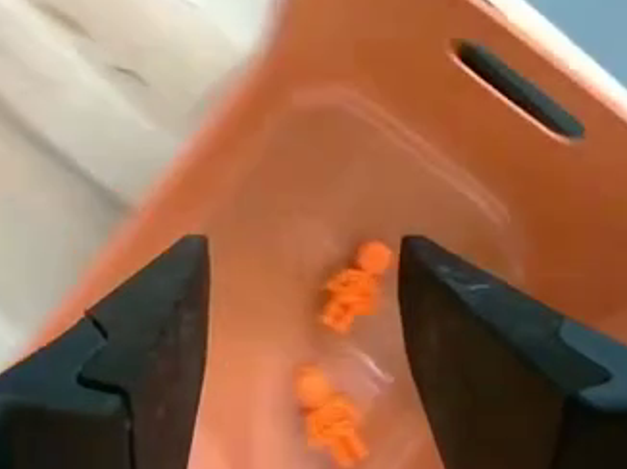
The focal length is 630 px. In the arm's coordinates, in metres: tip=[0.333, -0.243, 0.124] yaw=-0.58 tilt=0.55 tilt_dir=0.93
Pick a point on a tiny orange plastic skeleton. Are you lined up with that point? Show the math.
Tiny orange plastic skeleton: pixel (331, 416)
Spot straight below the gripper: (271, 278)
Gap right in the image ≈ 0.020 m
Gap up in the image ≈ -0.047 m
Image right, in the arm's axes = (cos(yaw), sin(yaw)) = (cos(-0.58), sin(-0.58)) = (0.836, -0.548)
Image up, in the arm's axes = (-sin(yaw), cos(yaw)) = (0.548, 0.836)
Move = gap right × image right + gap up × image up = 0.020 × (0.836, -0.548) + (-0.047) × (0.548, 0.836) = (-0.009, -0.050) m
Goal = tip + move = (0.333, -0.243) + (-0.009, -0.050) = (0.324, -0.293) m
Length of the move = √((-0.009)² + (-0.050)²) = 0.051 m
Lined up (within 0.02 m)? 0.051 ≥ 0.02, so no
